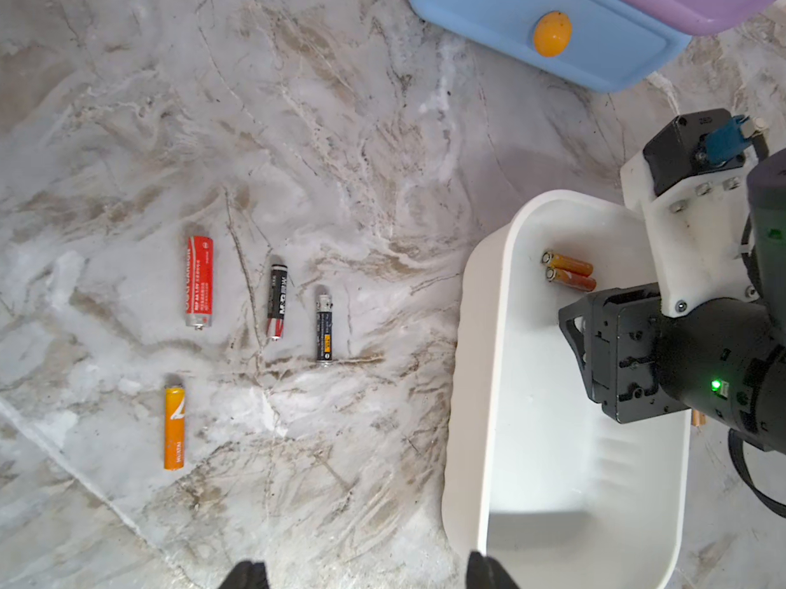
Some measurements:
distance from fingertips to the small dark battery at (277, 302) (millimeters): 186
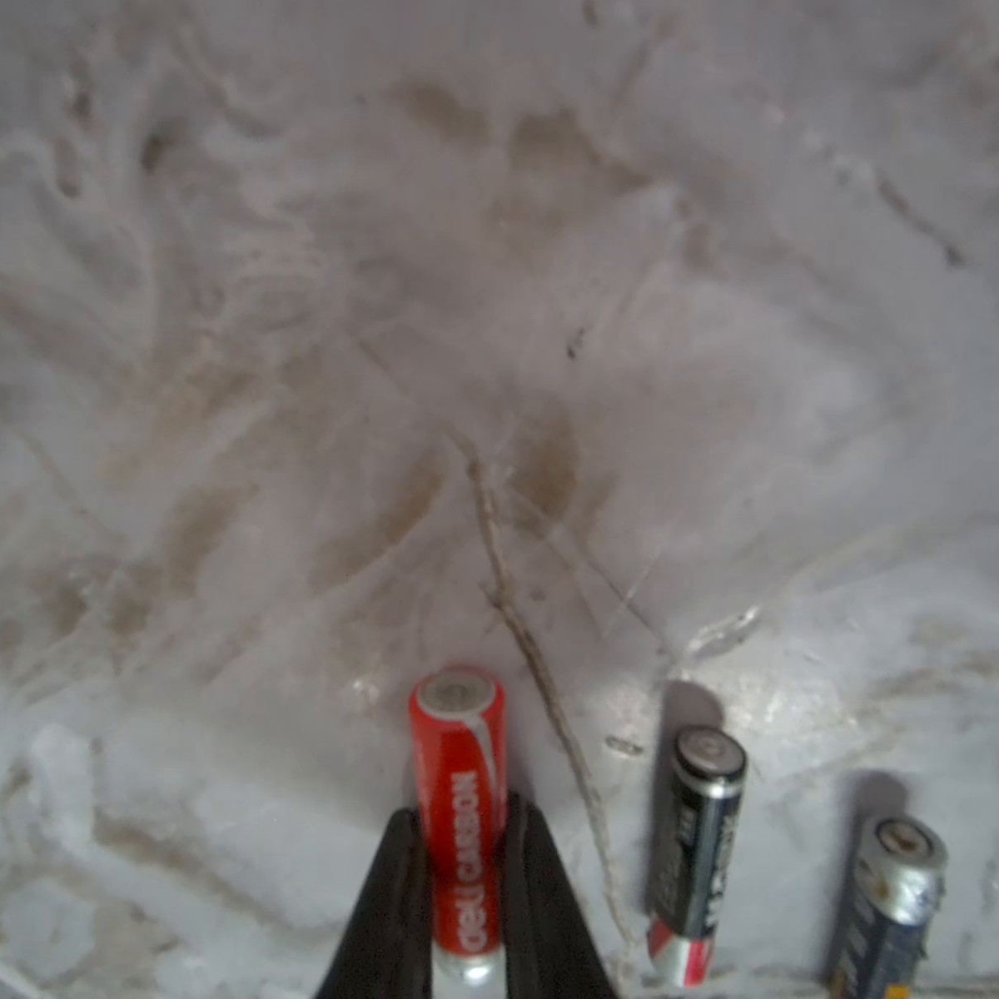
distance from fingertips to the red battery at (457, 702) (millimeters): 31
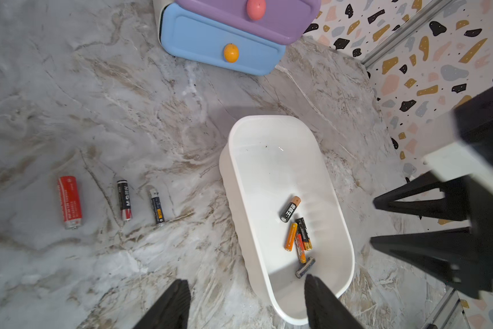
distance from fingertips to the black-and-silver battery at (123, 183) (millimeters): 186
